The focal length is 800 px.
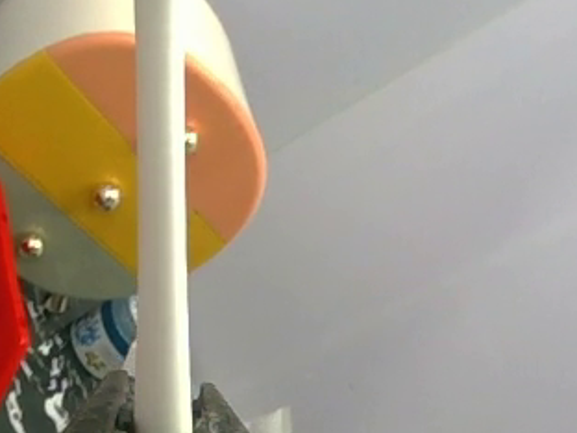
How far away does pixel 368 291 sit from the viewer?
886 millimetres

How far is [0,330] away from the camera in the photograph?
51.2 centimetres

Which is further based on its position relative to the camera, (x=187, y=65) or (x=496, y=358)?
(x=496, y=358)

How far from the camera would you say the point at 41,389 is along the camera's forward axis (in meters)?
0.62

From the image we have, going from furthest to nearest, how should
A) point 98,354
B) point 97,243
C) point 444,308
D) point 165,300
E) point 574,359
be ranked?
1. point 444,308
2. point 574,359
3. point 98,354
4. point 97,243
5. point 165,300

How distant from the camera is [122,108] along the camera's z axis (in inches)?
22.30

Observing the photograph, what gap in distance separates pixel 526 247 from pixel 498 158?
0.331 feet

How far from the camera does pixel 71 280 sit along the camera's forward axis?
2.133ft

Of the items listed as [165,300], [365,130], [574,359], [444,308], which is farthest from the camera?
[365,130]

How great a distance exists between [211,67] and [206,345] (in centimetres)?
44.7

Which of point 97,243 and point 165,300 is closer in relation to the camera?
point 165,300

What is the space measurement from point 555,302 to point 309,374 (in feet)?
0.85

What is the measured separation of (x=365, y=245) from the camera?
2.967 ft

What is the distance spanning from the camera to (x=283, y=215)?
95.7 centimetres

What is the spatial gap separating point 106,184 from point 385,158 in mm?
412

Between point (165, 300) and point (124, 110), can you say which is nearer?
point (165, 300)

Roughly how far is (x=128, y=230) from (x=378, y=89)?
16.90 inches

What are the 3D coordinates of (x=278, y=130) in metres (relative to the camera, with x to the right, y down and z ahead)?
(-0.015, -0.098, 0.957)

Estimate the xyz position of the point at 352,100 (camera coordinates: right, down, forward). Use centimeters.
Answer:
(7.0, -13.1, 96.3)

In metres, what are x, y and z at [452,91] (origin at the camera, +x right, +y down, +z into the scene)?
(0.173, -0.133, 0.921)

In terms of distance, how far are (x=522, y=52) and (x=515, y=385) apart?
0.35 metres

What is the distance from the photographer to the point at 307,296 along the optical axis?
0.91 metres

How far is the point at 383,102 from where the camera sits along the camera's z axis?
951 millimetres
